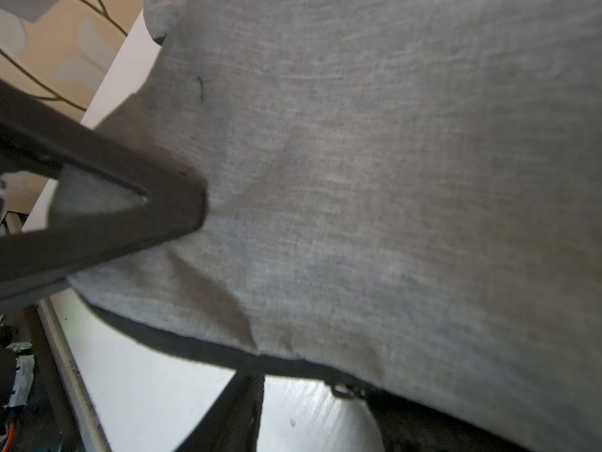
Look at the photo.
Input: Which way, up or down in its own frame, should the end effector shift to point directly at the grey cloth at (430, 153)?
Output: up
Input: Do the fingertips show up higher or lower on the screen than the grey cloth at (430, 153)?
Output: lower
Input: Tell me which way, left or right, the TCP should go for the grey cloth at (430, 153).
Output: right
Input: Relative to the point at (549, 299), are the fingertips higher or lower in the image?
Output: lower
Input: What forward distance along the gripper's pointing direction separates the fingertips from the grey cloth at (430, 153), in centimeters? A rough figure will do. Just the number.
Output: 1
